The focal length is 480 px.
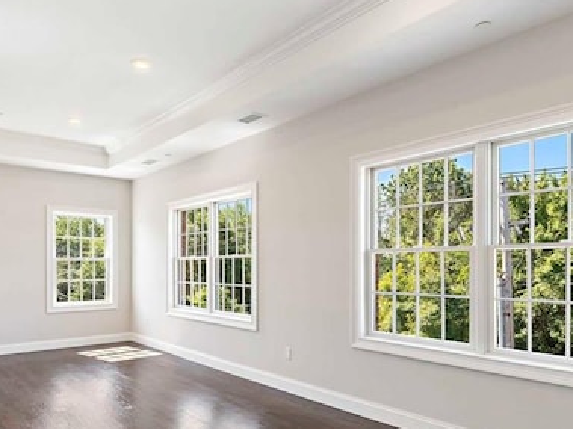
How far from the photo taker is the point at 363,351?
4.22m

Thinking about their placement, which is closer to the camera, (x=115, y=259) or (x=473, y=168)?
(x=473, y=168)

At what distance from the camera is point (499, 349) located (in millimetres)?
3470

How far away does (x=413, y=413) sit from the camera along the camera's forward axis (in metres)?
3.81

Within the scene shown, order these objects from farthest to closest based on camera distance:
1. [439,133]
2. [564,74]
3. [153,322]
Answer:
[153,322] → [439,133] → [564,74]

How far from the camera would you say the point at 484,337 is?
3.50 metres

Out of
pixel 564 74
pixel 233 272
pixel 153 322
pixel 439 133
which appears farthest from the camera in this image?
pixel 153 322

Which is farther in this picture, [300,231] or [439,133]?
[300,231]

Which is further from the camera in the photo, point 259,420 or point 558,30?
point 259,420

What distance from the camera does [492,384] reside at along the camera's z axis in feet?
11.2

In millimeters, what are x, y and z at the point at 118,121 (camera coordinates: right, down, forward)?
(-2131, -1164, 5923)

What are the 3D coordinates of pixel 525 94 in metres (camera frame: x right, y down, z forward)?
(1.57, -0.78, 3.43)

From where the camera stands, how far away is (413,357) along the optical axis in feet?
12.6

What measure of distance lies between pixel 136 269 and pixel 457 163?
553 centimetres

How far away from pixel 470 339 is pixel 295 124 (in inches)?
106

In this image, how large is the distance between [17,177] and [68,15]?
4.14m

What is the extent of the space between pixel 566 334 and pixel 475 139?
4.77 ft

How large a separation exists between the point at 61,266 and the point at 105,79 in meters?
3.77

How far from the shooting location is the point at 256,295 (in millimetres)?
5374

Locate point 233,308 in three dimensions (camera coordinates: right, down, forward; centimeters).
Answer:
(-68, 120, 587)

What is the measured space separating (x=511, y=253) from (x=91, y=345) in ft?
20.5

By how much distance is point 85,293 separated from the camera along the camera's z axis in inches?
291

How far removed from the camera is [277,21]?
3.75 m
